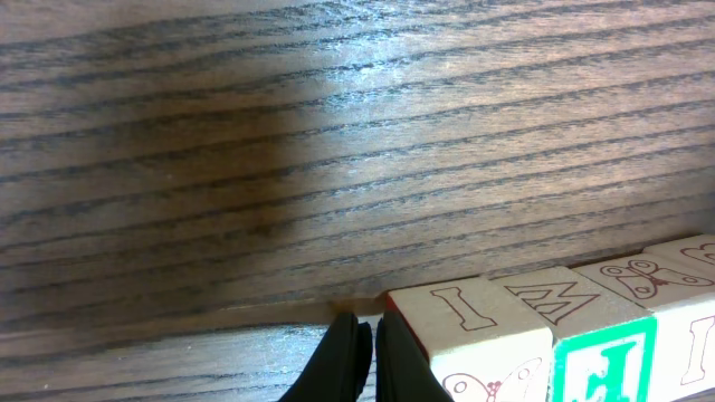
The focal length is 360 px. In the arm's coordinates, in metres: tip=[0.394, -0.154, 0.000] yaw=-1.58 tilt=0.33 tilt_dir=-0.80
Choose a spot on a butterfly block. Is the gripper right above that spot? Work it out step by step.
Butterfly block: at (485, 341)
Where the gripper would land: (349, 316)
Gap right in the image: about 0.024 m
Gap up in the image: about 0.007 m (measured parallel to the ground, though from here the point appears below the landing spot)
Image right, in the arm's axes = (cos(yaw), sin(yaw)) = (cos(-1.58), sin(-1.58)) = (-0.009, -1.000)
Image up, in the arm's axes = (-sin(yaw), cos(yaw)) = (1.000, -0.009)
Move = gap right * image right + gap up * image up = 0.024 * (-0.009, -1.000) + 0.007 * (1.000, -0.009) = (0.007, -0.024) m
Target = tip + move = (0.394, -0.154) + (0.007, -0.024) = (0.401, -0.178) m
Length of the move = sqrt(0.007^2 + (-0.024)^2) = 0.025 m
Lined up (within 0.02 m)? 0.025 >= 0.02, so no
